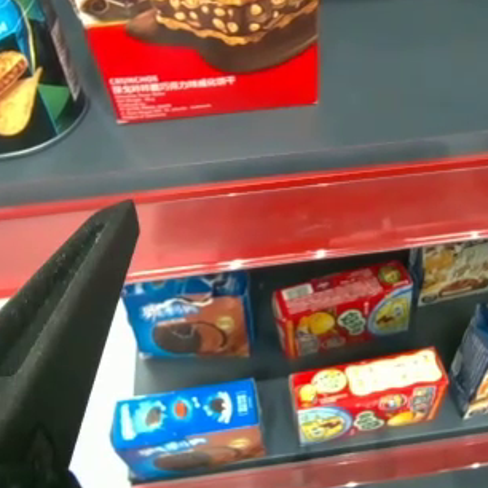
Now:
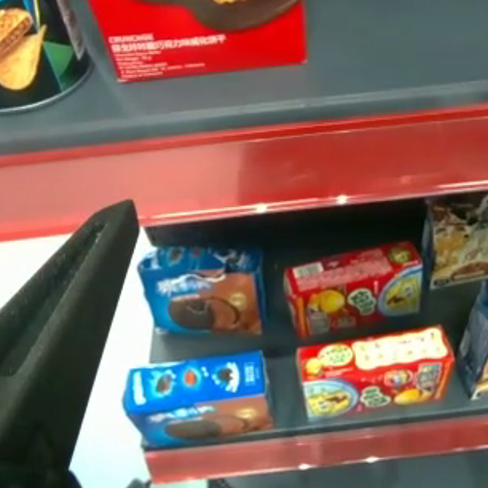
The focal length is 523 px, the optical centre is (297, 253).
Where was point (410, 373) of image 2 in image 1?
[405, 397]
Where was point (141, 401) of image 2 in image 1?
[129, 435]
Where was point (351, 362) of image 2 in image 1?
[345, 388]
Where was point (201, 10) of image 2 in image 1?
[210, 51]
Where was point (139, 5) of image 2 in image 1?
[144, 46]
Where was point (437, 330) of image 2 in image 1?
[430, 352]
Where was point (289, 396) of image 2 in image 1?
[281, 423]
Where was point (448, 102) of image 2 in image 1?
[469, 149]
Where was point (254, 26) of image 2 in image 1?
[265, 68]
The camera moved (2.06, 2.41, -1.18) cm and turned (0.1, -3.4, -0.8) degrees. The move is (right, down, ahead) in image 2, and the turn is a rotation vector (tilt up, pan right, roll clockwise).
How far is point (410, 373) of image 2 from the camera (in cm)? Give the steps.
Match in image 1: (405, 397)
Lens distortion: small
With the camera's turn undone = (405, 397) rotated by (-0.1, 3.4, 0.8) degrees = (436, 402)
Parallax in y = 402 - 373 = 29 px
Pixels from centre = 402 - 253 = 149 px
Depth = (focal length * move down - pixels from centre * move ahead) / parallax = (523 * 2.41 - 149 * (-1.18)) / 29 = (1260.43 - (-175.82)) / 29 = 1436.25 / 29 = 49.5 cm
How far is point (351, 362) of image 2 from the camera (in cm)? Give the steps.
Match in image 1: (345, 388)
Lens distortion: small
With the camera's turn undone = (345, 388) rotated by (-0.1, 3.4, 0.8) degrees = (375, 391)
Parallax in y = 391 - 362 = 29 px
Pixels from centre = 391 - 253 = 138 px
Depth = (focal length * move down - pixels from centre * move ahead) / parallax = (523 * 2.41 - 138 * (-1.18)) / 29 = (1260.43 - (-162.84)) / 29 = 1423.27 / 29 = 49.1 cm
